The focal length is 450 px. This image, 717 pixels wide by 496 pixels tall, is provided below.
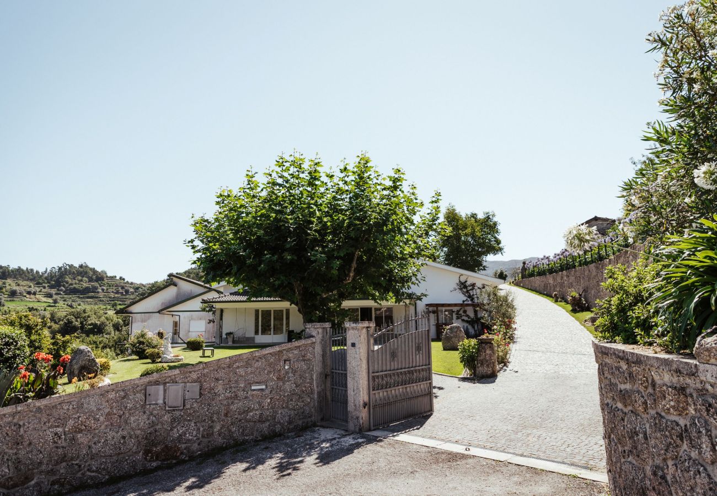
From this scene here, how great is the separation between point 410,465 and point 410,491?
3.49 feet

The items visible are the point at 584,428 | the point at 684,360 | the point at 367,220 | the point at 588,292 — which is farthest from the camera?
the point at 588,292

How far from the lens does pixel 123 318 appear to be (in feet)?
164

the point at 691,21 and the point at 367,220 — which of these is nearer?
the point at 691,21

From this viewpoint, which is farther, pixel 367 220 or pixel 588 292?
pixel 588 292

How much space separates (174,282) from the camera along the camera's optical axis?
37531 millimetres

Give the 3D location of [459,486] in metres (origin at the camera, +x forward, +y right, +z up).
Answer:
(6.18, 1.38, -3.27)

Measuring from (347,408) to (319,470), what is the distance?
2.50 meters

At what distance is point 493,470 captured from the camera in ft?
21.9

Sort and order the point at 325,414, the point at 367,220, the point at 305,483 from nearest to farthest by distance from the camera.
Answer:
the point at 305,483, the point at 325,414, the point at 367,220

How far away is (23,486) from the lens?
7.12 metres

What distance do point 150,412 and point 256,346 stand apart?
1839 centimetres

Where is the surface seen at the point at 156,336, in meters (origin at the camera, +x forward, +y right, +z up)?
(26.59, -11.89, -5.22)

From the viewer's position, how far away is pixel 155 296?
120 ft

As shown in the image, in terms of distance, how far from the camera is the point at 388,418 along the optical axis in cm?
983

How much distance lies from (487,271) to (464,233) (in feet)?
55.4

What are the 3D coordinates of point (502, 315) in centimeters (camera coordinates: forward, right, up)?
(2458, 786, -368)

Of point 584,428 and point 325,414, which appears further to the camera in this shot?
point 325,414

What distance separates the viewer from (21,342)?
42.3 ft

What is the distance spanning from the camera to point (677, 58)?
609 centimetres

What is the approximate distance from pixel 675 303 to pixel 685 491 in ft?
4.67

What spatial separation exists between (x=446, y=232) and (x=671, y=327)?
39.1 ft

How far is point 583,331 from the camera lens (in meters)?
23.1
